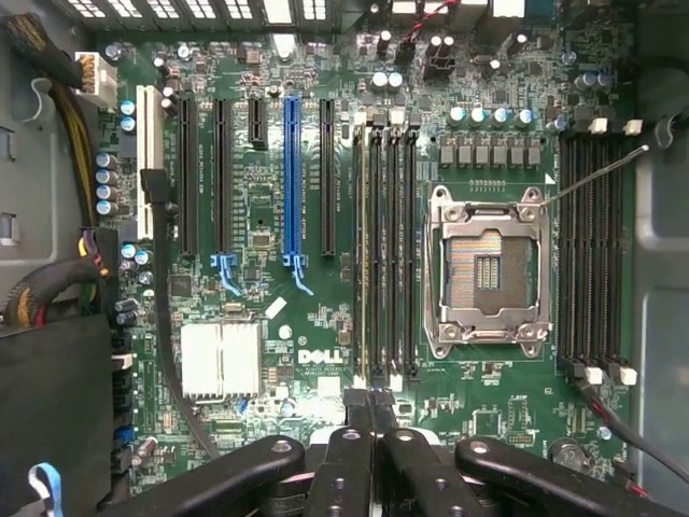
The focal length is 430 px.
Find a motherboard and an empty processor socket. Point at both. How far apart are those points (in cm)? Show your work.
Motherboard: pixel (258, 195), depth ~ 25.2 cm
Empty processor socket: pixel (488, 264), depth ~ 25.4 cm
Difference across the image ~ 14.3 cm
Depth difference = 25.4 - 25.2 = 0.2 cm
Straight-line distance = sqrt(difference across the image**2 + depth difference**2) = sqrt(14.3**2 + 0.2**2) = 14.3 cm
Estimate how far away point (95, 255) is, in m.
0.206
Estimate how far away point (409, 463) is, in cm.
9.3
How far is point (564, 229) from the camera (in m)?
0.254
